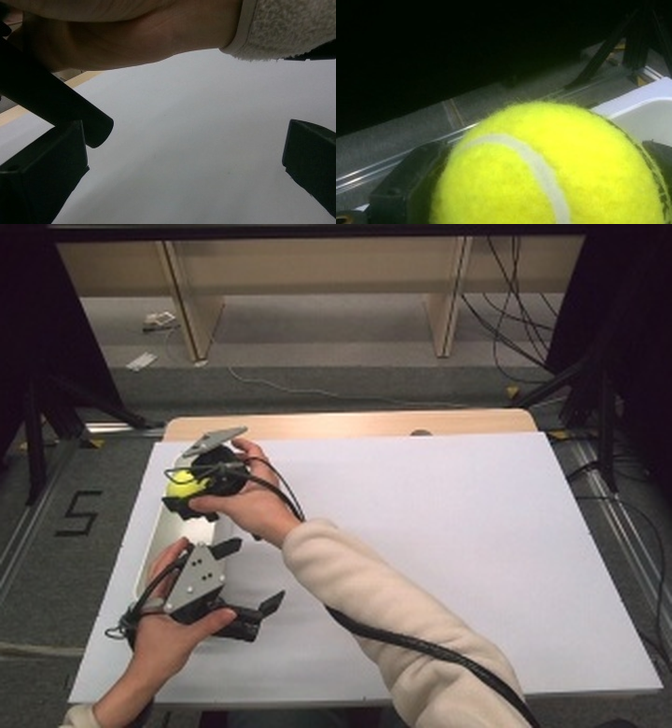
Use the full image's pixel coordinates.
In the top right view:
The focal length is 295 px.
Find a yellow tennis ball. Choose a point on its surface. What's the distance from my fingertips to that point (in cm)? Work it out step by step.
Where the fingertips would meet: pixel (540, 155), depth ≈ 11.2 cm
Yellow tennis ball: pixel (549, 205), depth ≈ 6.3 cm
Forward = object depth − fingertip depth = 6.3 − 11.2 = -4.9 cm
Right of the fingertips ≈ -0.2 cm
Down from the fingertips ≈ 0.8 cm
Total distance = √(forward² + right² + down²) = √((-4.9)² + (-0.2)² + 0.8²) = 5.0 cm
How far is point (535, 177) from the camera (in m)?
0.064
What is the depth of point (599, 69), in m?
1.454
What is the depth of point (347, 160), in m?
1.220
